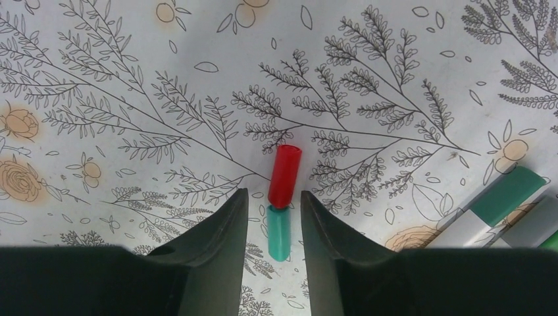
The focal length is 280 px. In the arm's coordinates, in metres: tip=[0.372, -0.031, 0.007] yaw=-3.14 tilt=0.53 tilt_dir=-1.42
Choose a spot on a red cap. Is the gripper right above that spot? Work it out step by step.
Red cap: at (289, 153)
Where the gripper would land: (276, 196)
Error right in the picture ≈ 0.006 m
Error up in the picture ≈ 0.025 m
Picture right, in the arm's axes = (cos(yaw), sin(yaw)) = (cos(-3.14), sin(-3.14)) = (-1.000, -0.002)
Picture up, in the arm's axes = (-sin(yaw), cos(yaw)) = (0.002, -1.000)
Move = error right · picture right + error up · picture up = 0.006 · (-1.000, -0.002) + 0.025 · (0.002, -1.000) = (-0.006, -0.025) m
New position = tip + move = (0.372, -0.031) + (-0.006, -0.025) = (0.366, -0.056) m
Length of the move = √((-0.006)² + (-0.025)²) = 0.026 m
Lined up (within 0.02 m)? 0.026 ≥ 0.02, so no
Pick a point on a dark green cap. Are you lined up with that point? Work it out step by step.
Dark green cap: at (520, 184)
Where the gripper would land: (276, 196)
Error right in the picture ≈ 0.114 m
Error up in the picture ≈ 0.015 m
Picture right, in the arm's axes = (cos(yaw), sin(yaw)) = (cos(-3.14), sin(-3.14)) = (-1.000, -0.002)
Picture up, in the arm's axes = (-sin(yaw), cos(yaw)) = (0.002, -1.000)
Move = error right · picture right + error up · picture up = 0.114 · (-1.000, -0.002) + 0.015 · (0.002, -1.000) = (-0.114, -0.015) m
New position = tip + move = (0.372, -0.031) + (-0.114, -0.015) = (0.258, -0.046) m
Length of the move = √((-0.114)² + (-0.015)²) = 0.115 m
Lined up (within 0.02 m)? 0.115 ≥ 0.02, so no
